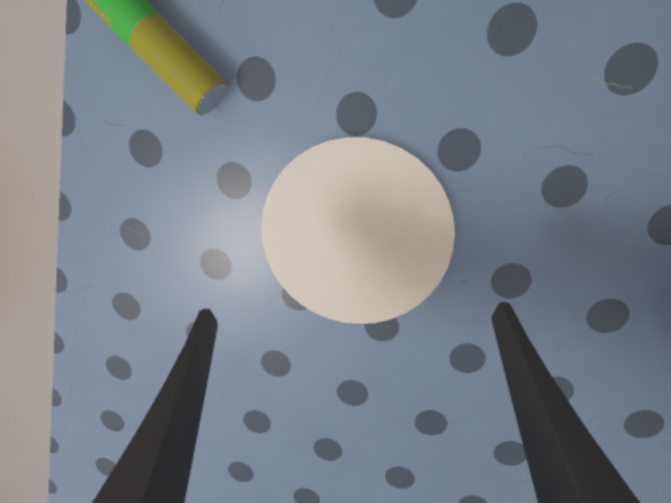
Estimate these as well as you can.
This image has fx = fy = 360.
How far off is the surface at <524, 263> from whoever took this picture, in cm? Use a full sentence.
In camera coordinates, the surface at <524, 263> has a depth of 18.9 centimeters.

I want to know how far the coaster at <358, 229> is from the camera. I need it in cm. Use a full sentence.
The camera is separated from the coaster at <358, 229> by 19.3 centimeters.

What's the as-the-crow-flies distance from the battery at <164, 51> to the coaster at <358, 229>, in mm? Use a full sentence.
Measured point to point, the battery at <164, 51> and the coaster at <358, 229> are 123 millimeters apart.

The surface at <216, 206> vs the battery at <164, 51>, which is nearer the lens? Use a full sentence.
Weighing the surface at <216, 206> against the battery at <164, 51> for camera distance, the nearer is the battery at <164, 51>.

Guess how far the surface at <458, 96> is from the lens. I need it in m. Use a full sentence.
In this image, the depth of the surface at <458, 96> is roughly 0.169 meters.

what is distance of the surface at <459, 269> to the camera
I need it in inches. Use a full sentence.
The distance between the lens and the surface at <459, 269> is 7.7 inches.

